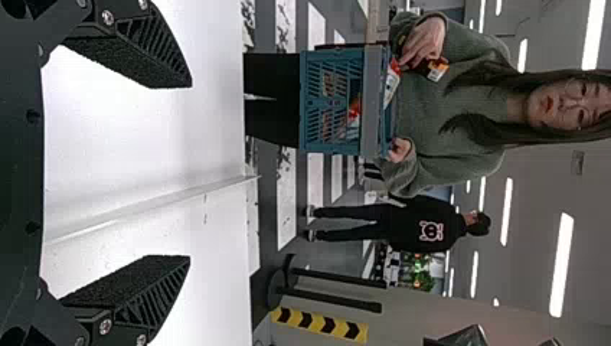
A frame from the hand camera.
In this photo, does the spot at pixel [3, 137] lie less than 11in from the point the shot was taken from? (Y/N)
Y
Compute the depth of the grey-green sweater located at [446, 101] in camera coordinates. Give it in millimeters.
894
